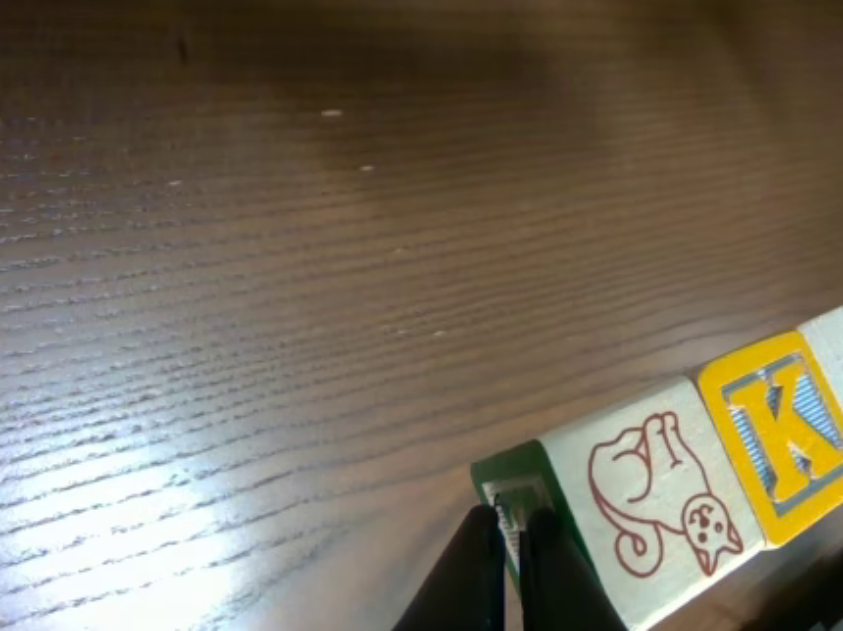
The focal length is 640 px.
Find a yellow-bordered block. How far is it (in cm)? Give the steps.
Location: (787, 434)
Opposite edges: (744, 349), (823, 513)
Size in pixels = √((823 − 744)² + (513 − 349)²) = 182 px
Real size ≈ 2.9 cm
Distance from the camera = focal length × real size / size in pixels = 640 × 2.9 / 182 = 10.2 cm
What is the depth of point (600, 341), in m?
0.254
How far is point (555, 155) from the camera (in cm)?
21.9
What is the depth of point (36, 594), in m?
0.155
